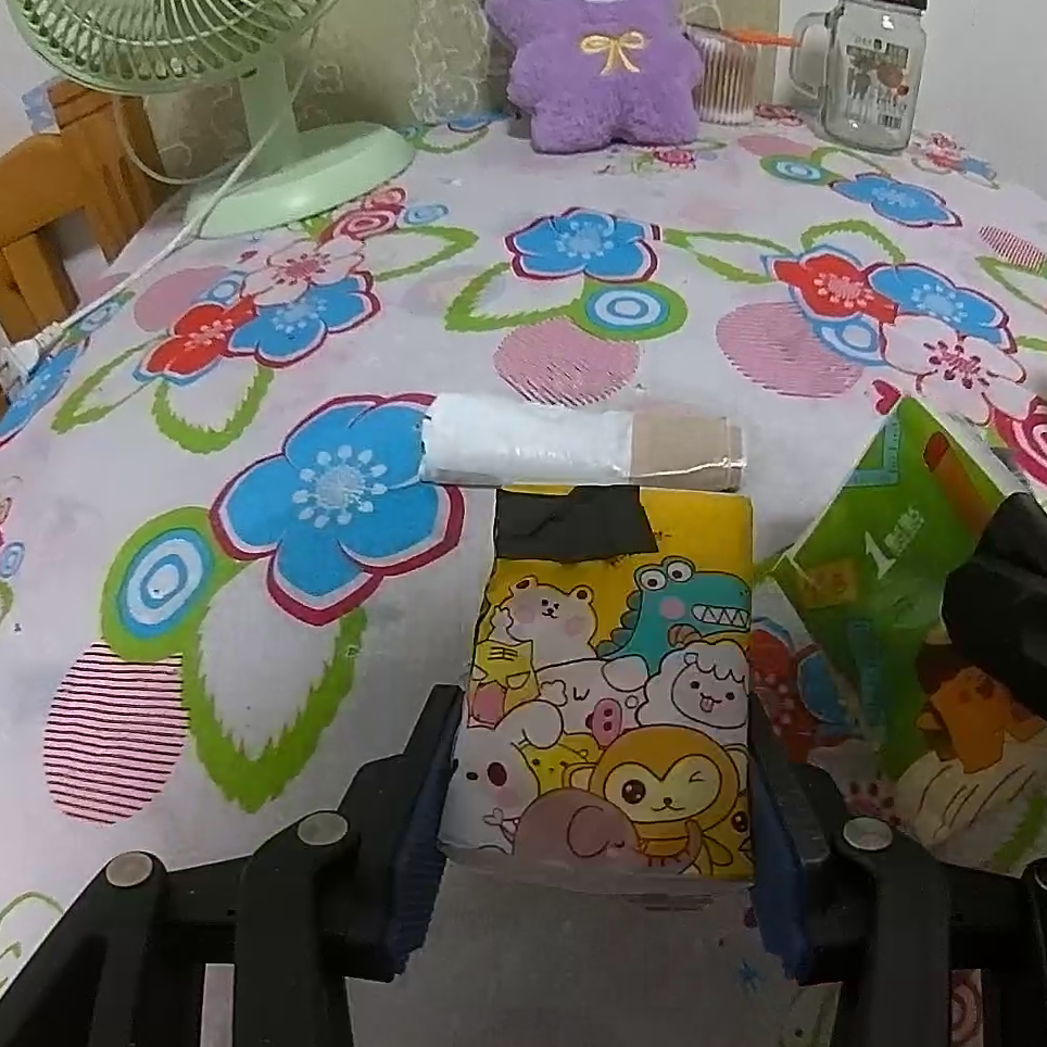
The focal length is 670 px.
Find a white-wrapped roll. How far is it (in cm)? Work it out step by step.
Location: (571, 445)
Endpoints: (423, 439), (746, 454)
Span in pixels = √((746 − 423)² + (454 − 439)²) = 323 px
Real span ≈ 9.6 cm
Distance from the camera = focal length × real span / span in pixels = 670 × 9.6 / 323 = 19.9 cm
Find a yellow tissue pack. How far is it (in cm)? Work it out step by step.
Location: (615, 640)
Endpoints: (469, 671), (749, 691)
Span in pixels = √((749 − 469)² + (691 − 671)²) = 281 px
Real span ≈ 4.5 cm
Distance from the camera = focal length × real span / span in pixels = 670 × 4.5 / 281 = 10.7 cm
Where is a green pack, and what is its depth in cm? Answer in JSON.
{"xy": [884, 596], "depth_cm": 11.9}
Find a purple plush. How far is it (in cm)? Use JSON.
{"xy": [596, 45], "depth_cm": 35.6}
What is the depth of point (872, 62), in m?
0.37
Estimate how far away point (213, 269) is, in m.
0.32
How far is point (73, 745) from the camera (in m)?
0.14
